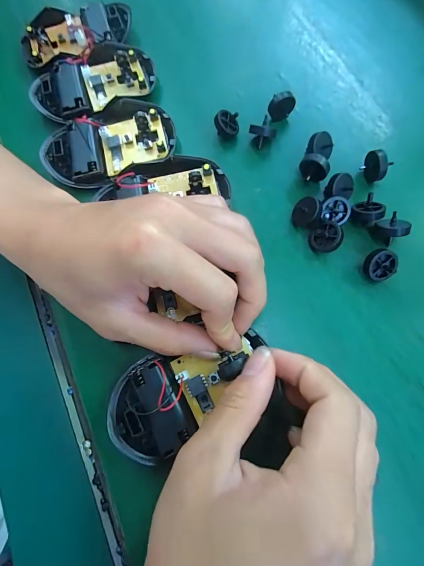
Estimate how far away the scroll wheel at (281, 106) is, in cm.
21.5
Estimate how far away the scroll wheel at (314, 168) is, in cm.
19.5
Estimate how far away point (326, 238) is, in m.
0.18
